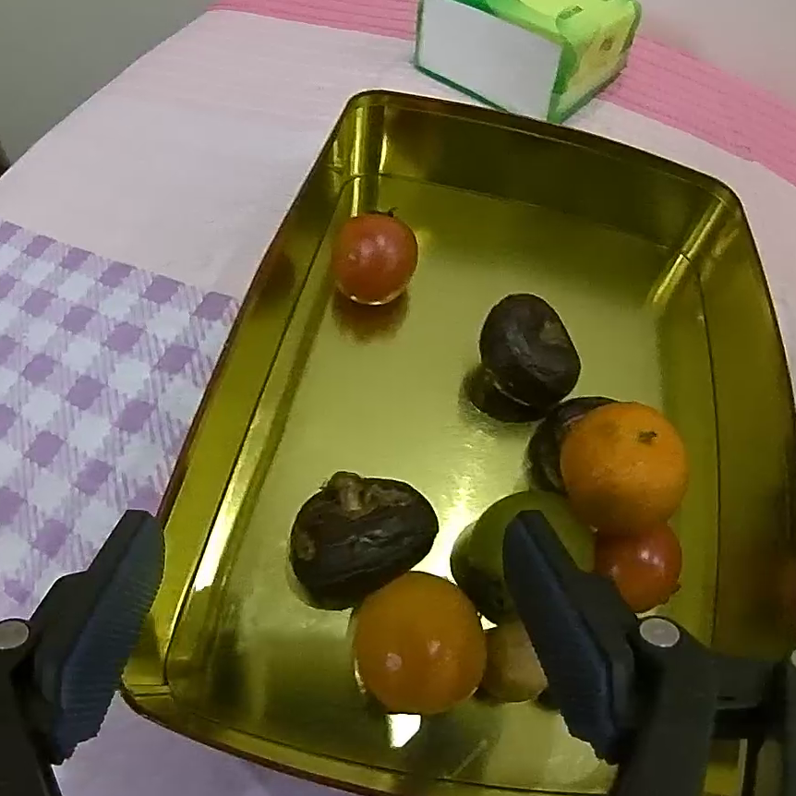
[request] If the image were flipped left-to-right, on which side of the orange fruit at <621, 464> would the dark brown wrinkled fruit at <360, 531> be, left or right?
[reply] right
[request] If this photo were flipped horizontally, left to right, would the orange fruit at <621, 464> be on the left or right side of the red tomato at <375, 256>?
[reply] left
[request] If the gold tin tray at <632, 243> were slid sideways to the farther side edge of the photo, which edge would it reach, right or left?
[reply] left
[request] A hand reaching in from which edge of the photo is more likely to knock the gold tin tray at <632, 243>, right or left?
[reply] right
